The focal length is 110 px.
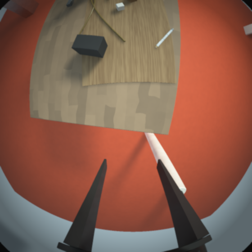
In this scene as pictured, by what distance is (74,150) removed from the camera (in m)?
1.354

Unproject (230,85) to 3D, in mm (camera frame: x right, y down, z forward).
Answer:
(1695, -657, 1023)

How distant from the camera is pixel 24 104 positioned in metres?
1.146

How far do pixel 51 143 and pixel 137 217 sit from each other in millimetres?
2513

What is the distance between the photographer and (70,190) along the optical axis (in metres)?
1.641

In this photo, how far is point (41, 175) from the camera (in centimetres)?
158.3

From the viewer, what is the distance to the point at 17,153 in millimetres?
1459

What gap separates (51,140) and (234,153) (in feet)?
11.677

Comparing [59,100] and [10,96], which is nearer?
[59,100]

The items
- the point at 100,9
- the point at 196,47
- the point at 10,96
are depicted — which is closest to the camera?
the point at 100,9

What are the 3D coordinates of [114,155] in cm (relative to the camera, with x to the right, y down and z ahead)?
(-15.1, 38.1, 135.9)

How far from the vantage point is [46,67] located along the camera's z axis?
270mm

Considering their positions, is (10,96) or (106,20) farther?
(10,96)

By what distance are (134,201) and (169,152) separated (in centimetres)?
120.7

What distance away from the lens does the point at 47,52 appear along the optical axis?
25.2 centimetres

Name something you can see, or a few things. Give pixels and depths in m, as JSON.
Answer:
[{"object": "block", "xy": [90, 45], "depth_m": 0.203}, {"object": "pen", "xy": [164, 37], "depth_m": 0.236}, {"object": "cube", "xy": [120, 7], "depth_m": 0.188}]

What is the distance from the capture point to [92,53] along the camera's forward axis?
23.9 centimetres

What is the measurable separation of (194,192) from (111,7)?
284.6cm
